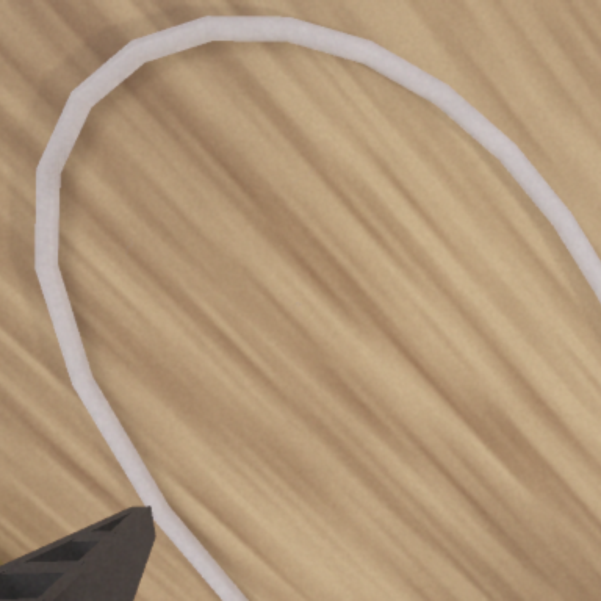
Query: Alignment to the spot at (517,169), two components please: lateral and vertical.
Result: right: 2.6 centimeters, up: 4.5 centimeters
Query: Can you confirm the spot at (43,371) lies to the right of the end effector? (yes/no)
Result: no
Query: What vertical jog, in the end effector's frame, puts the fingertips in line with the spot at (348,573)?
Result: down: 6.3 centimeters
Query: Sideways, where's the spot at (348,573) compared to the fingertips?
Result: left: 1.2 centimeters
